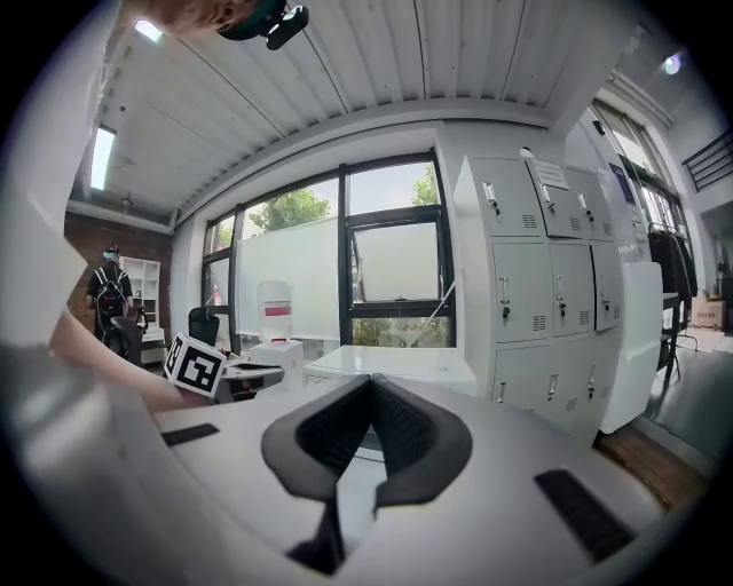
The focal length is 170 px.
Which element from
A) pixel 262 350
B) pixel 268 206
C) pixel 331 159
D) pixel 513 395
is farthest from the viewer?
pixel 268 206

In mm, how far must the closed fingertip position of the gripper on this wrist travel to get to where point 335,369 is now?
355

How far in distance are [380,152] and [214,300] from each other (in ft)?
10.07

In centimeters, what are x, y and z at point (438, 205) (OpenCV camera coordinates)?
(56.5, -74.0, 135.0)

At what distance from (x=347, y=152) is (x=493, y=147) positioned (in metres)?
1.32

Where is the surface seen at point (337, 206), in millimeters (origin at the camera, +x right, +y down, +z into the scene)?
(-340, -826, 1569)

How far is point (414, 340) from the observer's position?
1.52m

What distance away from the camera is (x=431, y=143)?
1307mm

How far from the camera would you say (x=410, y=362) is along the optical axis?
0.46 metres

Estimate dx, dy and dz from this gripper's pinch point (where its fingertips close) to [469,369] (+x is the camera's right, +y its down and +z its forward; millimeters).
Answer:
(241, 135, 262)

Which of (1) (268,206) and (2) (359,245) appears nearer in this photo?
(2) (359,245)

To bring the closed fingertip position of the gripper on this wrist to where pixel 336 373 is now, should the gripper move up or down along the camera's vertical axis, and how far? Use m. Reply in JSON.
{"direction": "down", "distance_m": 0.150}

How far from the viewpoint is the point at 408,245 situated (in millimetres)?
1560

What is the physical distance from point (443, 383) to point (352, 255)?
144.3 cm

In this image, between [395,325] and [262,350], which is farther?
[395,325]

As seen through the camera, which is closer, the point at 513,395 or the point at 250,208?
the point at 513,395

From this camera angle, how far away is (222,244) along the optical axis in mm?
2178

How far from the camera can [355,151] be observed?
1.42 meters

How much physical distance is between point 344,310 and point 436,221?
1.12m

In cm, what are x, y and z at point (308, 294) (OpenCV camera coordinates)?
(-64.4, 3.3, 169.6)

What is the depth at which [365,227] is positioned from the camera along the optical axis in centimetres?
158.4

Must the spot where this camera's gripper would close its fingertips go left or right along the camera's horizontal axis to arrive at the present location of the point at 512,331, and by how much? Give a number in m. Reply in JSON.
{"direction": "right", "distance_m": 0.587}

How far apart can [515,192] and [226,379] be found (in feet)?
3.71

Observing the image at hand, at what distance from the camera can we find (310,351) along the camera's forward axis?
1712 mm

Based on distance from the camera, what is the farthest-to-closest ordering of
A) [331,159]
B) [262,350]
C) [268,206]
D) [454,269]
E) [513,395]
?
[268,206], [331,159], [454,269], [262,350], [513,395]

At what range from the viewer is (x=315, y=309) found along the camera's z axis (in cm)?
167.0

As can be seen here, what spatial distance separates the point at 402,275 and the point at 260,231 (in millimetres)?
1862
